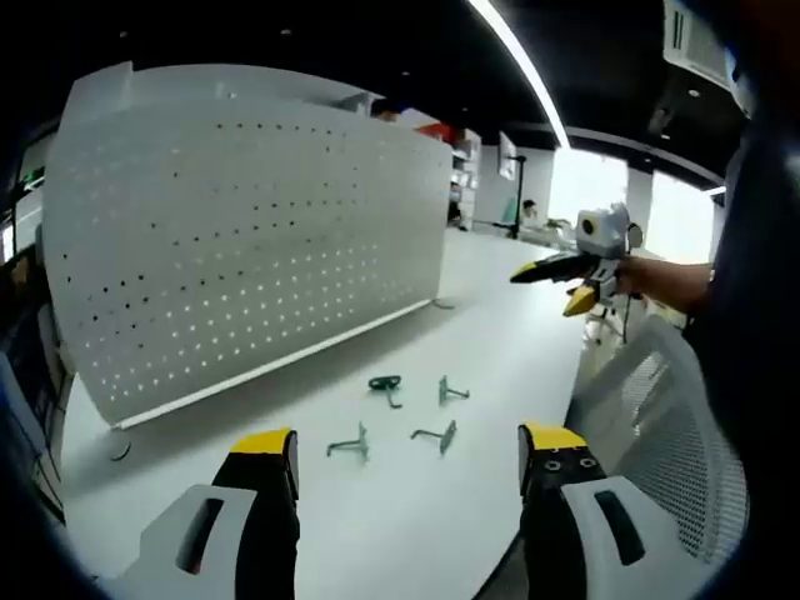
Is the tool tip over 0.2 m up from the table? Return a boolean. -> false
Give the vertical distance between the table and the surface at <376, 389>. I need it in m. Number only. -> 0.000
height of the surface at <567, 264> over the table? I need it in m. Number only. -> 0.180
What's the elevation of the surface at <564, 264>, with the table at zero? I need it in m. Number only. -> 0.179
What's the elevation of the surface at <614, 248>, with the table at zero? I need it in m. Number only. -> 0.224
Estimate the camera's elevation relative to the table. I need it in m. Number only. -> 0.244
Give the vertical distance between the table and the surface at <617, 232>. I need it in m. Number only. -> 0.247
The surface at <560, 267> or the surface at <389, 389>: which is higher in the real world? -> surface at <560, 267>
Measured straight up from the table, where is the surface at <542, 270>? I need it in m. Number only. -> 0.161
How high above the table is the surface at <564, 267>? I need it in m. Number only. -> 0.174
